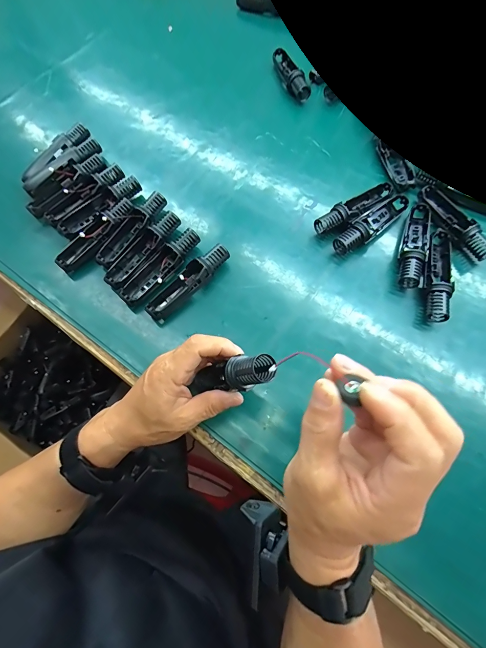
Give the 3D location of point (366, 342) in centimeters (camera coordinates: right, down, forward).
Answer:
(14.6, 2.2, 37.9)

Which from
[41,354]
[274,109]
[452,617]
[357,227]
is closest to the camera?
[452,617]

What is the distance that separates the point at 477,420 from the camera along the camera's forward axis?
0.338 m

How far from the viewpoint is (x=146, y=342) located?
0.380 m

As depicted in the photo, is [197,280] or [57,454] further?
[197,280]

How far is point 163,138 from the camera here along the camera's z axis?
508mm

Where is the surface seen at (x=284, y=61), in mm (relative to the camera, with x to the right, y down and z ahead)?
(72, -459, 560)

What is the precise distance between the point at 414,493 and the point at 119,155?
0.548m

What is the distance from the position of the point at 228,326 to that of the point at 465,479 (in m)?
0.293

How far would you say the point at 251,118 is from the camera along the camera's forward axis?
0.516 meters

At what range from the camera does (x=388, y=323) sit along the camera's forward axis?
0.385 meters

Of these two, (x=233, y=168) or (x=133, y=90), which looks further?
(x=133, y=90)

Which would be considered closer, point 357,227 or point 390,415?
point 390,415

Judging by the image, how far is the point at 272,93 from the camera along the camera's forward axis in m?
0.539

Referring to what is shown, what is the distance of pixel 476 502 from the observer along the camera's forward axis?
1.031 ft

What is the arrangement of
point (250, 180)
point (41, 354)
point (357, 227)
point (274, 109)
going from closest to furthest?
point (357, 227) → point (250, 180) → point (274, 109) → point (41, 354)

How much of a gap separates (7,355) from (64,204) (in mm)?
687

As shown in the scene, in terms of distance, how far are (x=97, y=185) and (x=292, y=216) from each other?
272 mm

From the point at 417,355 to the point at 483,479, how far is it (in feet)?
0.444

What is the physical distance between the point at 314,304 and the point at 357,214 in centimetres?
13.4

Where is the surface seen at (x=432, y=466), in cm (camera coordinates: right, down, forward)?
(9.3, 7.0, 15.8)

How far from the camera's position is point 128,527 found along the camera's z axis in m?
0.384

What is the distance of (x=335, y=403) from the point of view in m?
0.190
